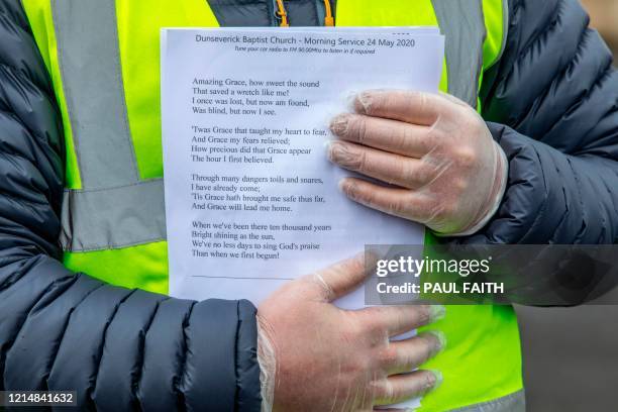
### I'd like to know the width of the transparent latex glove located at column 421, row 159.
About 9.6 cm.

